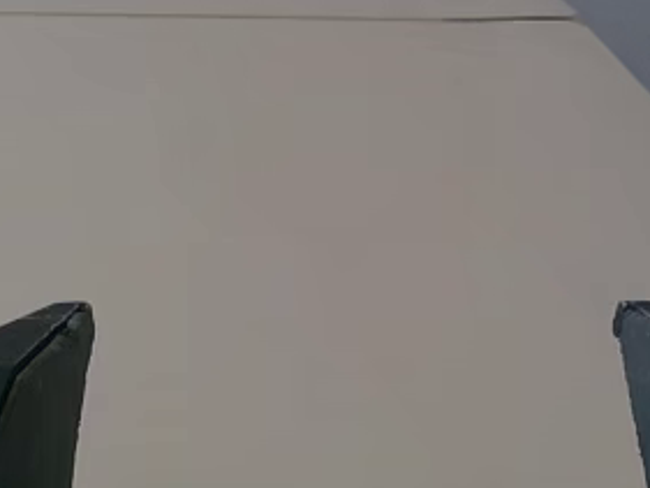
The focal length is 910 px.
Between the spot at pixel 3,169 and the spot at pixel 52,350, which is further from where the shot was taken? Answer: The spot at pixel 3,169
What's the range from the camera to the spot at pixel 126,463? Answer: 19.5 centimeters
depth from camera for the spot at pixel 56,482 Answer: 10.1 centimeters
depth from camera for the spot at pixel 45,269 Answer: 24.1 centimeters
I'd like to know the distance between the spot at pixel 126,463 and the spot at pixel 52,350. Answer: 10.1 centimeters
